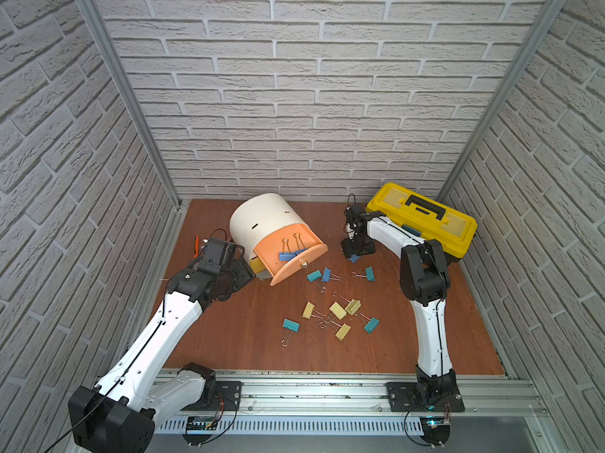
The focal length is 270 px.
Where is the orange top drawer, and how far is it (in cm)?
(268, 251), 84.3 cm
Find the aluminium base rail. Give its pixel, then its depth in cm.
(323, 394), 77.2 cm
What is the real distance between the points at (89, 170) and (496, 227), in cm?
124.1
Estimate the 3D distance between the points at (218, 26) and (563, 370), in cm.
127.1
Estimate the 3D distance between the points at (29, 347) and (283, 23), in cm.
98.2
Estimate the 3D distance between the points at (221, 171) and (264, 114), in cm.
32.2
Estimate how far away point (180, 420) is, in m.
0.721
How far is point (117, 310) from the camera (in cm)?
86.1
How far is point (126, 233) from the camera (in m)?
0.901
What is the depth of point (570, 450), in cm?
67.9
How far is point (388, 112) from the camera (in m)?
0.949
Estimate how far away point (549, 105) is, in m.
0.724
